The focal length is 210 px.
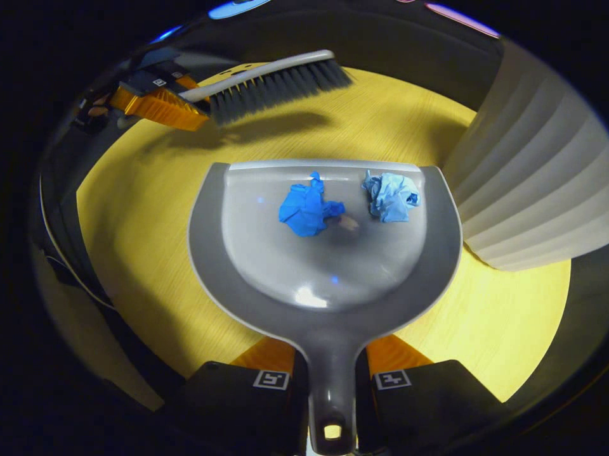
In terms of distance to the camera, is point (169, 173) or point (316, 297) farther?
point (169, 173)

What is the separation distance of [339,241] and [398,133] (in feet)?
0.652

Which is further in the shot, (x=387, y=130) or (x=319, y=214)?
(x=387, y=130)

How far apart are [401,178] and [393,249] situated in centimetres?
7.0

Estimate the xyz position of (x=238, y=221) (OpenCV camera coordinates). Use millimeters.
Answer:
(-57, -7, 169)

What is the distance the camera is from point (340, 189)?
17.0 centimetres

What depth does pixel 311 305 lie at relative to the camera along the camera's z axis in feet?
0.464

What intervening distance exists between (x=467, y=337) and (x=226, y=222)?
27.9 centimetres

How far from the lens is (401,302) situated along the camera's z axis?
0.120 meters

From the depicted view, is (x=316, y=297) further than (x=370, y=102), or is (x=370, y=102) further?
(x=370, y=102)

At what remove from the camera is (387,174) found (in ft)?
0.508

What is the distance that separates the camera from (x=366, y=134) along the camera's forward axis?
0.233 meters

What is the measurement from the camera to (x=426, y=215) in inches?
5.98

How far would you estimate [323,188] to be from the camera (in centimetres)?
17.1

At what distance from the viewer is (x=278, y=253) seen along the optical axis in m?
0.159

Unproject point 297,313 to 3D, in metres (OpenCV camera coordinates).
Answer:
(-0.006, 0.069, 0.134)

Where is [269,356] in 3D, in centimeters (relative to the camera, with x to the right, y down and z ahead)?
(-2.1, 7.8, 8.7)

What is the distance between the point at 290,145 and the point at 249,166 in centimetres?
9.7

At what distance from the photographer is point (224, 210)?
17.2 cm

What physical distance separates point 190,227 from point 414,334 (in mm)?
220

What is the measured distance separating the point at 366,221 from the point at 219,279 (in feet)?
0.408
